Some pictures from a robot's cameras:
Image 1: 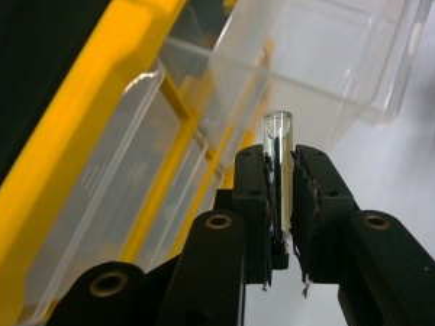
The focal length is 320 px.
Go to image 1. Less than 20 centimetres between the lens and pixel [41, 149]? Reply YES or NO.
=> YES
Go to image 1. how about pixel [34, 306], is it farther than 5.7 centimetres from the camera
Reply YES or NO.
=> YES
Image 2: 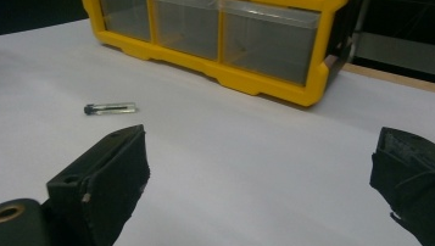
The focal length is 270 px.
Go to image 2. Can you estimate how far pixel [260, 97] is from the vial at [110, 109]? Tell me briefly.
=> About 17.2 centimetres.
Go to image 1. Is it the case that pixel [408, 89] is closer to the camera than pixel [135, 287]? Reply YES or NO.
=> NO
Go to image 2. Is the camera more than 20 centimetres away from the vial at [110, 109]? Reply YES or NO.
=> YES
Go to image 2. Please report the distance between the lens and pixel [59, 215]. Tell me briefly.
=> It's 6.4 centimetres away.
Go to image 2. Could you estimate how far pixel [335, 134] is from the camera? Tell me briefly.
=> I'd say 26.3 centimetres.
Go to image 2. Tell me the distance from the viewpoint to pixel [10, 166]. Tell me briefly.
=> 22.9 centimetres or so.
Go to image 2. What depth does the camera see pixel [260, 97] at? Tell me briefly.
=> Looks like 32.6 centimetres.
